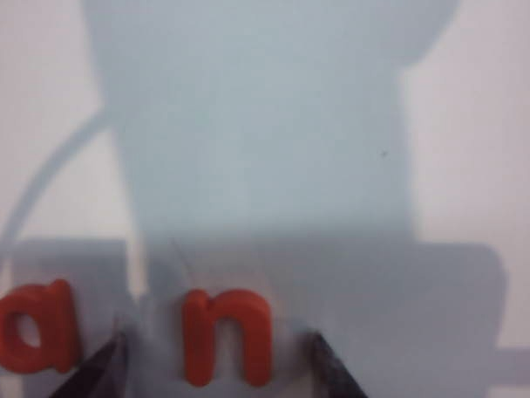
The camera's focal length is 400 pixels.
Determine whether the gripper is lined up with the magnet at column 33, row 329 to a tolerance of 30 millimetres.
No.
